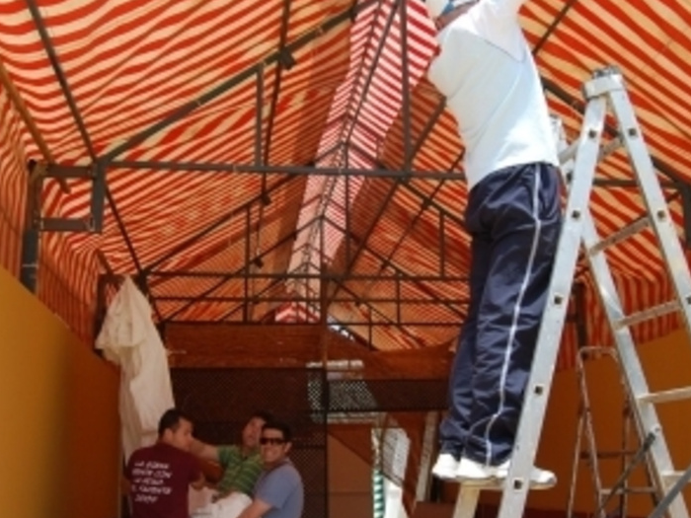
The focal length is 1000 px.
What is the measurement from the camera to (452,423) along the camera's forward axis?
2.45m

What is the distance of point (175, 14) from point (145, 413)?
8.24ft

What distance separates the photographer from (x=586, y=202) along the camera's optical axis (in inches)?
96.7

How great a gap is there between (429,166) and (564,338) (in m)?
2.44

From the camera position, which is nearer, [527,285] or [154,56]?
[527,285]

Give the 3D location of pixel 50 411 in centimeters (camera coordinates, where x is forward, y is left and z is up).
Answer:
(521, 154, -80)

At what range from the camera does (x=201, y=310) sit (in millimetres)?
11138

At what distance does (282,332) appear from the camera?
9.05 m

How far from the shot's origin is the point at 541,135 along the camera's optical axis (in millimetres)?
2538

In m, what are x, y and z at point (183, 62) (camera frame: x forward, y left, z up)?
(5.11, 0.83, 1.00)

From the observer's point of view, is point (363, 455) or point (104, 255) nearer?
point (104, 255)

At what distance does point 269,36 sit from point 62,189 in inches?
65.9

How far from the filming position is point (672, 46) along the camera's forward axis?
481 cm

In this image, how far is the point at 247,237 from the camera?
27.5 ft

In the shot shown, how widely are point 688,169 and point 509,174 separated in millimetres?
3732

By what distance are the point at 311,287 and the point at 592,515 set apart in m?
7.29

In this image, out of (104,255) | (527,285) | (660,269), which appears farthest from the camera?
(104,255)

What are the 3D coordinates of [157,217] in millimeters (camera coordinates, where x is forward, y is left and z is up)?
(7661, 1443, 318)

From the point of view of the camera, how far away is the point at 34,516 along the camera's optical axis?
15.8 feet

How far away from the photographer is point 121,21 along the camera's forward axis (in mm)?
4374

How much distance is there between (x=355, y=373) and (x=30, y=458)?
4.47 metres

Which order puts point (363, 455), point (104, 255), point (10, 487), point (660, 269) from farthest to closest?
point (363, 455) → point (104, 255) → point (660, 269) → point (10, 487)

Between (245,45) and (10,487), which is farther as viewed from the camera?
(245,45)
